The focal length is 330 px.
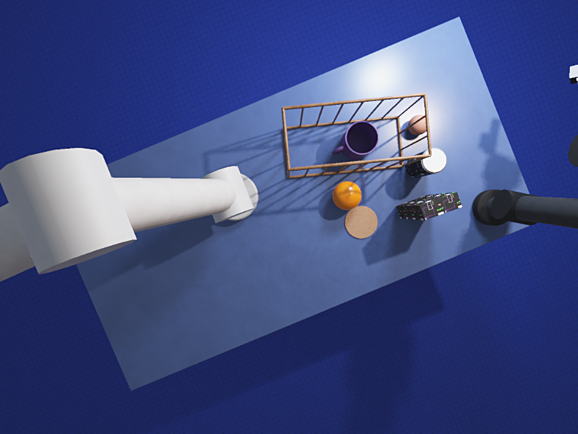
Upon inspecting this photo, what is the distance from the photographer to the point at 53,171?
1.098ft

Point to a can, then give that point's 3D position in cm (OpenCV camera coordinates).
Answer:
(427, 164), at (35.4, -13.4, 83.7)

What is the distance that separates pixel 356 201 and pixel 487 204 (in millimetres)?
377

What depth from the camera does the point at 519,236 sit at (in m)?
1.761

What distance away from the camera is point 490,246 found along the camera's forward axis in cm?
176.2

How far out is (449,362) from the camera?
1.777 m

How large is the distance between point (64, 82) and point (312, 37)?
1.337 m

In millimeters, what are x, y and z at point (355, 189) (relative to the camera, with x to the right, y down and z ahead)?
(180, -74, 891)

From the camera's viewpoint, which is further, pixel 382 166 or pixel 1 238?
pixel 382 166

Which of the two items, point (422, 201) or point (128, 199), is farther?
point (422, 201)

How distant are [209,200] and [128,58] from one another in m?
1.528

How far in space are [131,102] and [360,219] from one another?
1.446 meters

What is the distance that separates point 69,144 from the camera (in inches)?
68.63

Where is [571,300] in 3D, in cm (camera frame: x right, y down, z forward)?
(153.3, 45.2, 177.0)

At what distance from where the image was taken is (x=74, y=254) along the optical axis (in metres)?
0.332

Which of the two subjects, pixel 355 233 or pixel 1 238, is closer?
pixel 1 238

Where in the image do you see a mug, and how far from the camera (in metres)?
(358,140), 0.952 metres

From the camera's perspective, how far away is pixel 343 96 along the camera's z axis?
95.3 cm

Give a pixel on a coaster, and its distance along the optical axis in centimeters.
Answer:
(361, 222), 95.8 centimeters

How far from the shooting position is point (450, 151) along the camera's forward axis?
37.70 inches

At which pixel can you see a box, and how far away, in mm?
[429, 206], 789 mm
